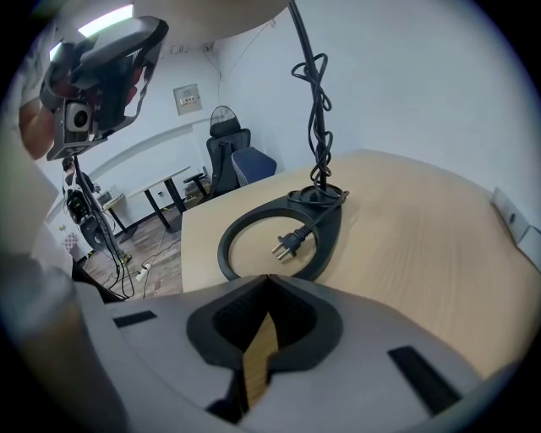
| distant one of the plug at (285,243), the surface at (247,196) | the surface at (247,196) |
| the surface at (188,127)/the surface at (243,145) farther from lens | the surface at (188,127) |
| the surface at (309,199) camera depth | 7.8 inches |
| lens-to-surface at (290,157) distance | 53.7 inches |
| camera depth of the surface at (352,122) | 26.0 inches |
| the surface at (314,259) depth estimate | 4.9 inches |
